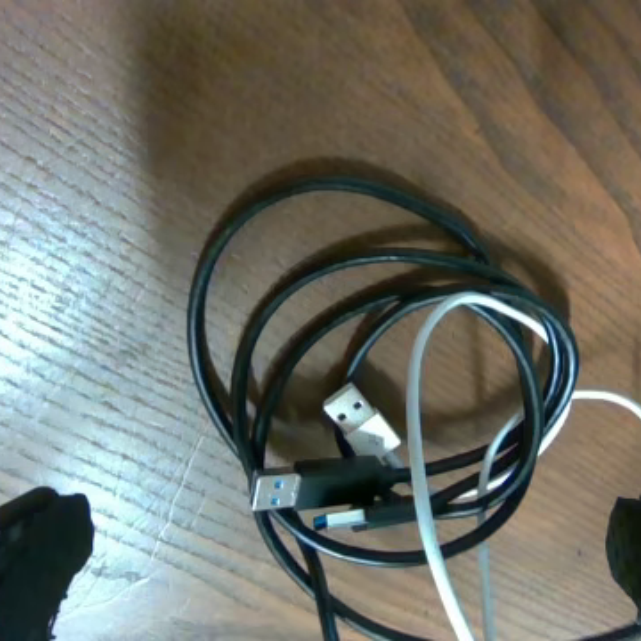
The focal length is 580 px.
the black USB plug at pixel (324, 481) width (real)	16 mm
real distance the white plug at pixel (365, 428) to the black USB plug at pixel (324, 481)	23 mm
longest extent of the black USB plug at pixel (324, 481)	47 mm
the black USB plug at pixel (324, 481) depth from viewpoint	186 mm
distance from camera to the white plug at pixel (365, 428)	196 mm
